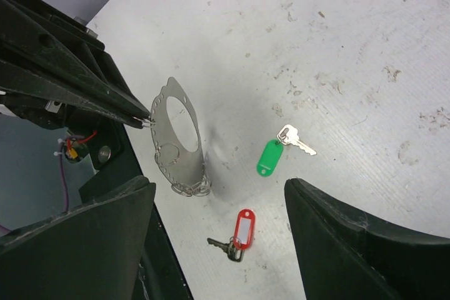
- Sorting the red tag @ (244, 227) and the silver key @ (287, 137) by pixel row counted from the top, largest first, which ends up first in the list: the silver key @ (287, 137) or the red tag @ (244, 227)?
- the red tag
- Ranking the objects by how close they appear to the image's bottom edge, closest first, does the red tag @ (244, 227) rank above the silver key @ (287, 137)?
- yes
